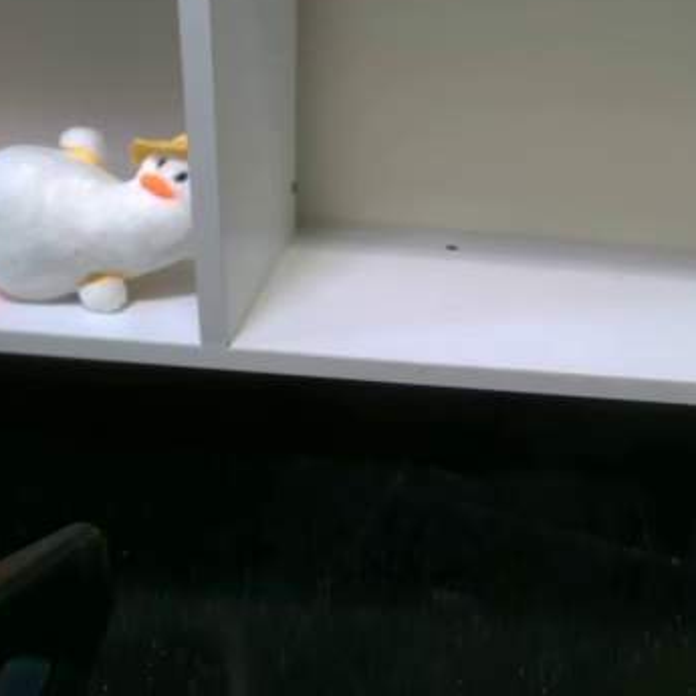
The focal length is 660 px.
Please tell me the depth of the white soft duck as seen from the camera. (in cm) 34.8 cm
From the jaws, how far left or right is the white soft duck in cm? 20.5 cm to the left
